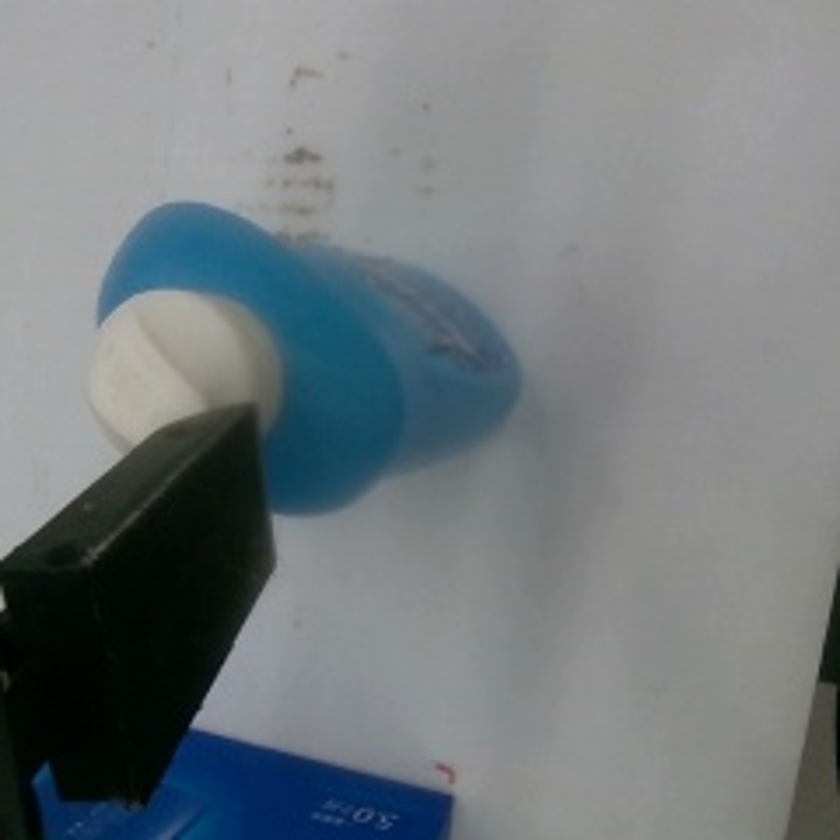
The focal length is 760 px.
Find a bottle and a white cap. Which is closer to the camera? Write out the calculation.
Bottle: pixel (313, 330), depth ≈ 15.0 cm
White cap: pixel (183, 358), depth ≈ 12.6 cm
Comparison: 12.6 < 15.0
Closer: white cap
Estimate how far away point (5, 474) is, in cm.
36.0
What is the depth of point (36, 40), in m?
0.333
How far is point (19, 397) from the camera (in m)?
0.354
